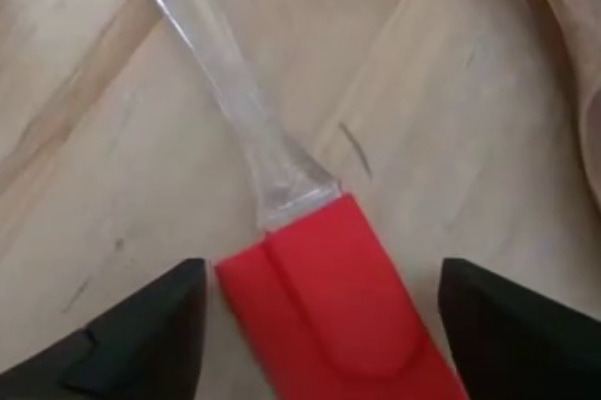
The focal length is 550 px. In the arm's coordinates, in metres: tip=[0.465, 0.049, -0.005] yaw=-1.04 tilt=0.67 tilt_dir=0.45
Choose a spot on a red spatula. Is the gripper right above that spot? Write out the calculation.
Red spatula: pixel (360, 337)
Spot straight below the gripper: (322, 281)
Gap right in the image: about 0.004 m
Gap up in the image: about -0.011 m
Image right, in the arm's axes = (cos(yaw), sin(yaw)) = (cos(-1.04), sin(-1.04)) = (0.506, -0.862)
Image up, in the arm's axes = (-sin(yaw), cos(yaw)) = (0.862, 0.506)
Move = gap right * image right + gap up * image up = 0.004 * (0.506, -0.862) + (-0.011) * (0.862, 0.506) = (-0.007, -0.009) m
Target = tip + move = (0.465, 0.049) + (-0.007, -0.009) = (0.458, 0.040) m
Distance to move = sqrt((-0.007)^2 + (-0.009)^2) = 0.011 m
Lined up (within 0.02 m)? 0.011 < 0.02, so yes
